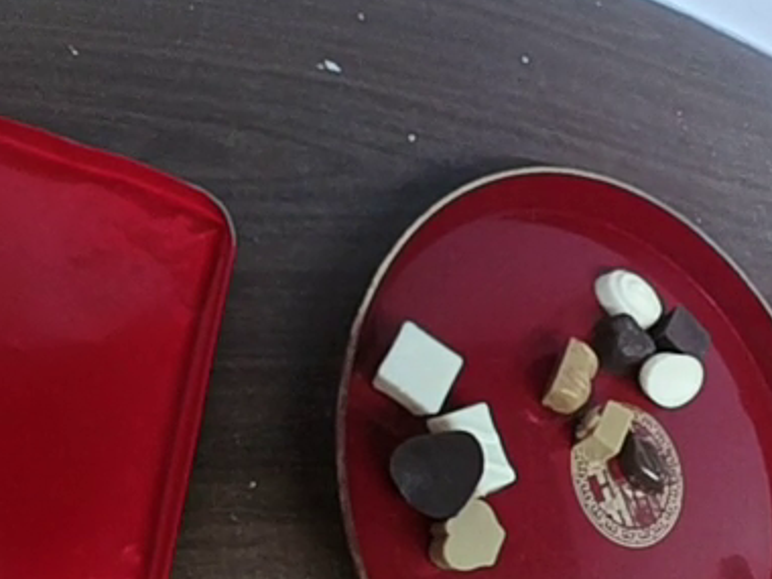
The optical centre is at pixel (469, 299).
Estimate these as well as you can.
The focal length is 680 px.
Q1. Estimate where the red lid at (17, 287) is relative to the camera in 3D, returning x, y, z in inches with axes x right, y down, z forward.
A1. (-6.3, -0.2, 8.0)

